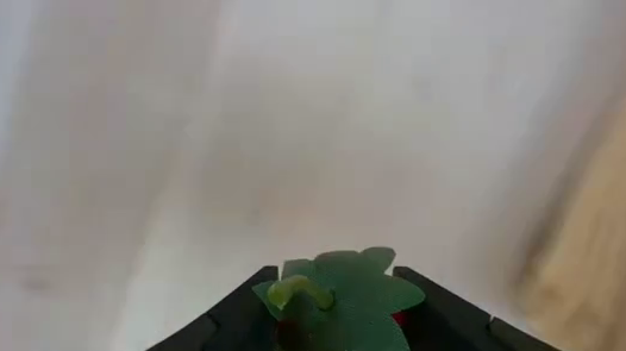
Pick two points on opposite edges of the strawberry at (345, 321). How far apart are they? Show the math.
Real size: about 3.3 cm
Edges: (277, 341), (422, 300)
Apparent size = sqrt((422 - 277)^2 + (341 - 300)^2) = 151 px
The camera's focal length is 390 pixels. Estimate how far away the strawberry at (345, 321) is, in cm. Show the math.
Depth = focal length * real size / apparent size = 390 * 3.3 / 151 = 8.5 cm
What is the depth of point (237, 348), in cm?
6.3
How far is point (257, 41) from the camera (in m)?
0.118
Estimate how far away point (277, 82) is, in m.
0.122
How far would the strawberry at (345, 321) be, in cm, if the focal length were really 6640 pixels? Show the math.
Depth = focal length * real size / apparent size = 6640 * 3.3 / 151 = 145.1 cm
